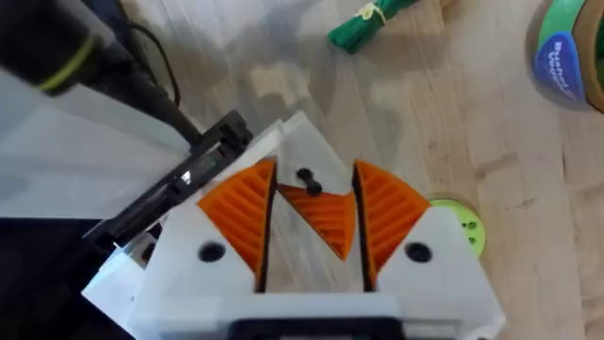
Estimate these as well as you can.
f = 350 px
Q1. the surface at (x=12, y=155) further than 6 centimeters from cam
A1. Yes

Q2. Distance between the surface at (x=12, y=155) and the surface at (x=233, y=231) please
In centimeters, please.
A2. 7.7 centimeters

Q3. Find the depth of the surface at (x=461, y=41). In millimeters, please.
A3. 335 millimeters

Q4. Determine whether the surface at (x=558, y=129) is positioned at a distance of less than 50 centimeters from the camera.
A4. Yes

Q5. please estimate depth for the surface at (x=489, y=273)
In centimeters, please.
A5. 41.5 centimeters

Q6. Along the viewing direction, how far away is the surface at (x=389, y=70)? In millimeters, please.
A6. 347 millimeters

